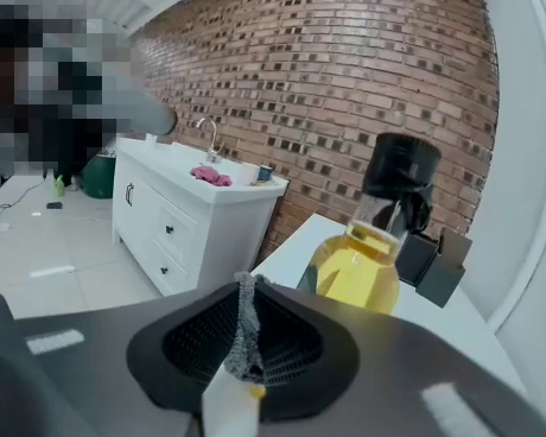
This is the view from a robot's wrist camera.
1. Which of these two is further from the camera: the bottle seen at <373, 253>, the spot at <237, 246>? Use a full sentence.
From the camera's viewpoint, the farther of the bottle seen at <373, 253> and the spot at <237, 246> is the spot at <237, 246>.
